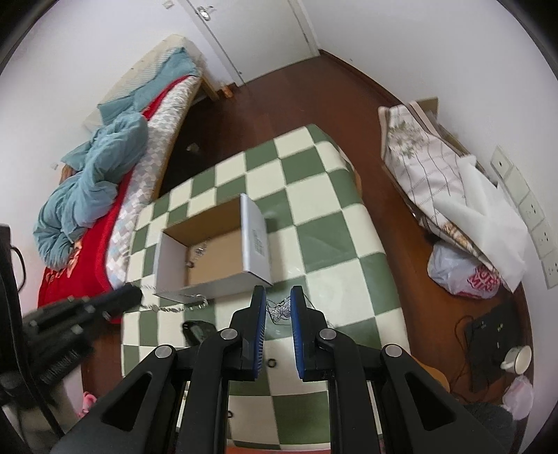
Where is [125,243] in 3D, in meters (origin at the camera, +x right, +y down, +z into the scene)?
(-0.467, 0.018, 0.541)

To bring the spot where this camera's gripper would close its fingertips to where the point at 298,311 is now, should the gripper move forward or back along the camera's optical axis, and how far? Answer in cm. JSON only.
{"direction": "back", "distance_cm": 3.9}

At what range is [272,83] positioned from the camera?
159.0 cm

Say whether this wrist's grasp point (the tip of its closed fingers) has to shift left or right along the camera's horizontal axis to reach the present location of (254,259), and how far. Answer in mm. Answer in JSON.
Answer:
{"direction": "left", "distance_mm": 30}

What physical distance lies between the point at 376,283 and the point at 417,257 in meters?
0.51

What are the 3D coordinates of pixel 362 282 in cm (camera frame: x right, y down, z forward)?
(10.8, 5.7, 25.6)

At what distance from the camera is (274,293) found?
0.30m

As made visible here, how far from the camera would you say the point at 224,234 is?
1.235ft

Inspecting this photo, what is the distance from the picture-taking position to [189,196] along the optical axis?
47.5cm

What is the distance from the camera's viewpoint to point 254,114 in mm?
1406

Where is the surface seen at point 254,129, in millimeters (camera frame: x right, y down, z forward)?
(-157, -718, 1304)

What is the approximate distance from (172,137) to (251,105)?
0.89 meters

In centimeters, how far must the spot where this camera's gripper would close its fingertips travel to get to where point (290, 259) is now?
18.1

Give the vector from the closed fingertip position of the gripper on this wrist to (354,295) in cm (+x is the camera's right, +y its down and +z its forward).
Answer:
(9.6, 3.7, 12.4)

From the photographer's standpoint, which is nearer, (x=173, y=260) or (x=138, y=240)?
(x=173, y=260)

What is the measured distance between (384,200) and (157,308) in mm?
818

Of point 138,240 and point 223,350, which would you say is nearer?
point 223,350

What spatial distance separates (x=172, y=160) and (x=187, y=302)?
5.355 feet

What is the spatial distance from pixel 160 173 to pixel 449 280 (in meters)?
1.10

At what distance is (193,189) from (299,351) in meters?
0.48

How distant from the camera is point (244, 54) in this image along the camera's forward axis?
152.9 cm

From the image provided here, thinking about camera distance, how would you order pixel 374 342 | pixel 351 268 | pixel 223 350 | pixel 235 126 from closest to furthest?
pixel 223 350 < pixel 374 342 < pixel 351 268 < pixel 235 126

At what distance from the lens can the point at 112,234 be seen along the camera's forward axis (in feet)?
1.76

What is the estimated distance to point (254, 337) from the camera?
0.07 m

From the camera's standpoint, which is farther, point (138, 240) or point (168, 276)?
point (138, 240)

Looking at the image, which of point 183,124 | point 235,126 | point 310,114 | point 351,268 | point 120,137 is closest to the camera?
point 351,268

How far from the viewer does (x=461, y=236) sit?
39.2 centimetres
